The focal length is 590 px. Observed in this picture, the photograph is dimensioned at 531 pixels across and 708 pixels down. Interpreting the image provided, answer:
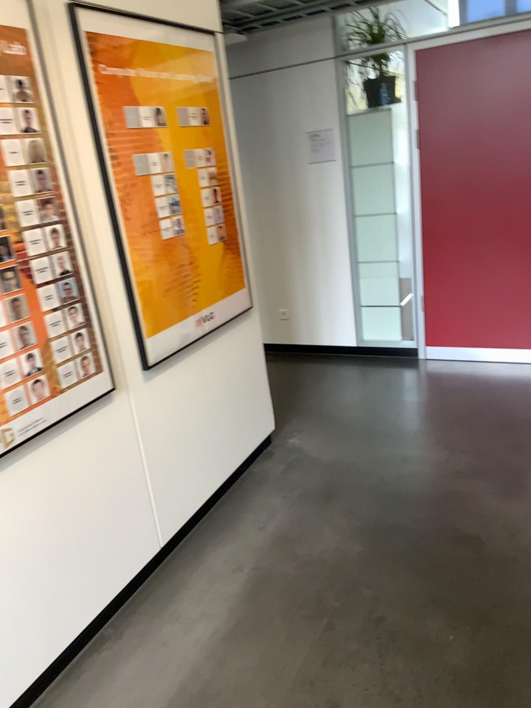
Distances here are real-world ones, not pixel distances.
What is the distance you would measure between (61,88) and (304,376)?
2853 millimetres

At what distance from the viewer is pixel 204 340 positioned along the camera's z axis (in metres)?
2.76

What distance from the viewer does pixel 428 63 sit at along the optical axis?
379cm

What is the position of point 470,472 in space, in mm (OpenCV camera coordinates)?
(1004, 618, 2881)

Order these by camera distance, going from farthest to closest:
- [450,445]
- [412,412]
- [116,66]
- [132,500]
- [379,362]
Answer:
[379,362], [412,412], [450,445], [132,500], [116,66]

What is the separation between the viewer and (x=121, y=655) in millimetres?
2047

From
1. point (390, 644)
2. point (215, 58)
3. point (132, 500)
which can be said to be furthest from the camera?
point (215, 58)

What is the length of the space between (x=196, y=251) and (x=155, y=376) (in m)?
0.60

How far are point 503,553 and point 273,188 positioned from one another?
3138 mm

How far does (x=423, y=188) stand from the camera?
4.05m

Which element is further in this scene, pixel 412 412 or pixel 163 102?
pixel 412 412

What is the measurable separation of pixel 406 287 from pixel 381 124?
1184mm

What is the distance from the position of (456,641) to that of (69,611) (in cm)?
131

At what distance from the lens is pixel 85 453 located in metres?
2.09

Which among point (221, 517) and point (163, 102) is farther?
point (221, 517)

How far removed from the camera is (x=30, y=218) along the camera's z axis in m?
1.80

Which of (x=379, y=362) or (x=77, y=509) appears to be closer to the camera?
(x=77, y=509)

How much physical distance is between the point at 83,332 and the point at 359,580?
1395 mm

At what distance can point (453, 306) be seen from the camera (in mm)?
4242

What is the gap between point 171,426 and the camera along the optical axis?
2555 mm

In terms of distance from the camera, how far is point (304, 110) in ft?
13.9

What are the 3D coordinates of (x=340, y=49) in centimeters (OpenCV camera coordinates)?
(53, -205, 409)

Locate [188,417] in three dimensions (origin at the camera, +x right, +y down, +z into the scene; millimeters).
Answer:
(-344, 322, 2666)
